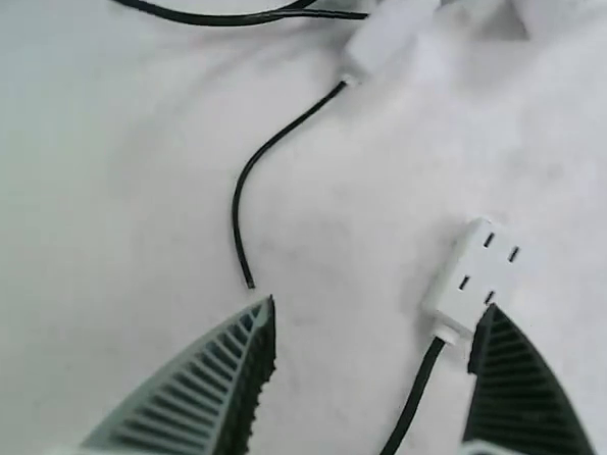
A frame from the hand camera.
Q1. I wonder if the white outlet socket at (471, 281) is further away from the camera than the surface at (60, 50).
a. No
b. Yes
A1. a.

Q2. If I'm looking through this camera, how far away is the surface at (294, 4)?
a. 0.133 m
b. 0.222 m
A2. b.

Q3. The surface at (28, 350) is how far from the camera?
a. 0.696 m
b. 0.217 m
c. 0.388 m
d. 1.249 m
A3. b.

Q4. How far off is the surface at (290, 382) from whoever took this picture?
a. 0.206 m
b. 0.442 m
A4. a.

Q5. Find out if the surface at (17, 245) is farther than 0.43 m from the camera
a. Yes
b. No
A5. b.

Q6. how far the surface at (17, 245) from the white outlet socket at (471, 281)
a. 0.213 m
b. 0.097 m
c. 0.144 m
d. 0.066 m
A6. a.

Q7. If I'm looking through this camera, how far away is the surface at (529, 155)?
a. 0.210 m
b. 0.363 m
A7. a.

